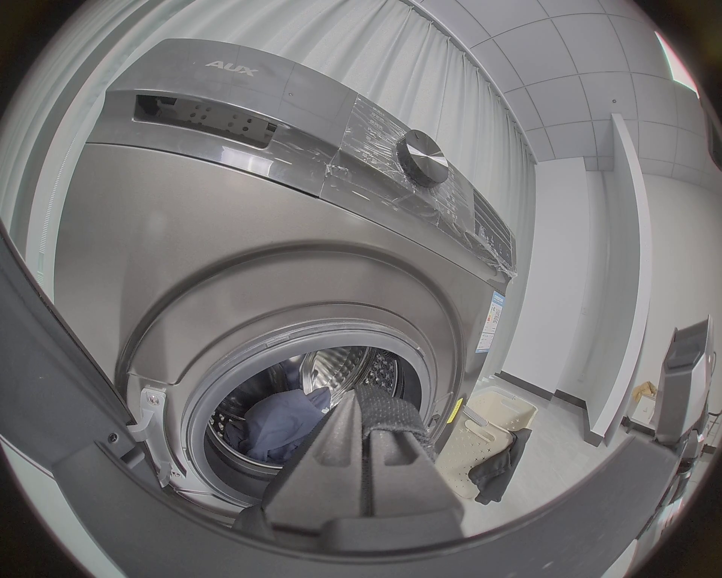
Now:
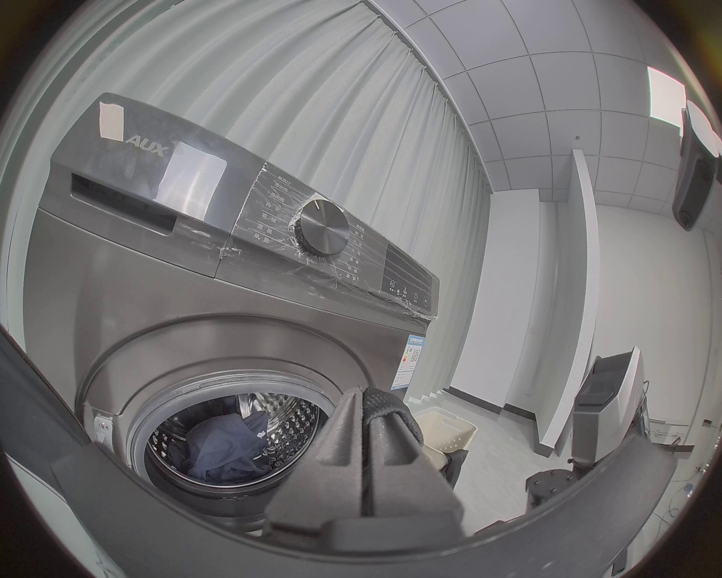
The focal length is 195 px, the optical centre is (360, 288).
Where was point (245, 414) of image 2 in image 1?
[307, 391]
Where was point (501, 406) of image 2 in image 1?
[552, 393]
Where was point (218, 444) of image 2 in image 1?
[282, 421]
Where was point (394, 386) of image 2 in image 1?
[478, 349]
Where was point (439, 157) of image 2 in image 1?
[480, 126]
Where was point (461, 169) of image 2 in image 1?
[503, 138]
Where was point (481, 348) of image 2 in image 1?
[534, 329]
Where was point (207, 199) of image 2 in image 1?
[309, 114]
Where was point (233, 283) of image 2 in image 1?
[339, 206]
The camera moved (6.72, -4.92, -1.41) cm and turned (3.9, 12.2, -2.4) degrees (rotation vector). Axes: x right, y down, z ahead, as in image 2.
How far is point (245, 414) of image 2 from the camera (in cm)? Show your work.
Match in image 1: (307, 391)
Lens distortion: too large to triangulate
Estimated depth ≈ 42.4 cm
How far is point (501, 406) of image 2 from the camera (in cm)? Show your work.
Match in image 1: (552, 393)
Lens distortion: too large to triangulate
Estimated depth ≈ 166.4 cm
